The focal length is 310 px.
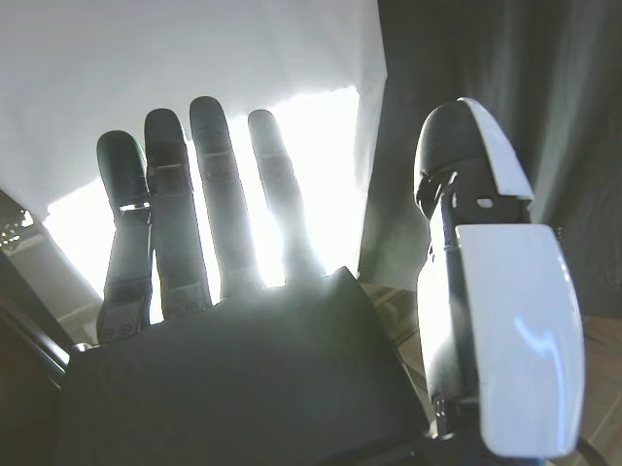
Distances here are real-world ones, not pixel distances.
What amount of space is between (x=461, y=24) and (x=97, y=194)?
65.5 centimetres

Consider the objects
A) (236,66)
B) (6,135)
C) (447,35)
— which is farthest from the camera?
(447,35)

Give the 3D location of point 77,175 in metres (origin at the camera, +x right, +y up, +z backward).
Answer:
(-0.234, 0.075, -0.297)

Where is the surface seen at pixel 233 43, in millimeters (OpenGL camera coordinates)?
(-91, 238, -346)

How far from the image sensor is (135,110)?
30.9 cm

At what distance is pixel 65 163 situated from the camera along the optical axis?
0.945ft

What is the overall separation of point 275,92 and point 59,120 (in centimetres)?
23.6

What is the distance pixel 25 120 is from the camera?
0.261 metres

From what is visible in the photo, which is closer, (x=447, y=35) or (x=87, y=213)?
(x=87, y=213)

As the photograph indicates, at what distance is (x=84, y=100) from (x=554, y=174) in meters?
0.890

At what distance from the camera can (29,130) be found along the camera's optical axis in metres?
0.265

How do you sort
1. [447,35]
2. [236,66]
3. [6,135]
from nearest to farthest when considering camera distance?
[6,135] → [236,66] → [447,35]

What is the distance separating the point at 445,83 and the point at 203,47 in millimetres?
482

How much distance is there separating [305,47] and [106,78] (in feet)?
0.789

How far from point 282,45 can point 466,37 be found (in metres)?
0.401

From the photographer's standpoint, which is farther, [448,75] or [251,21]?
[448,75]

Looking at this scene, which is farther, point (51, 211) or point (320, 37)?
point (320, 37)

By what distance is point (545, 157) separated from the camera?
701 mm

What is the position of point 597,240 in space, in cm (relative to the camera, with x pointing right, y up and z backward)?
(66.1, 2.3, -68.3)

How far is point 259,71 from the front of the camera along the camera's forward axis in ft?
1.217

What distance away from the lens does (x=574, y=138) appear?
65.2cm

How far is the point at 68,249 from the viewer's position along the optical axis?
31.3 cm

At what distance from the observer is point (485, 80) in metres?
0.606
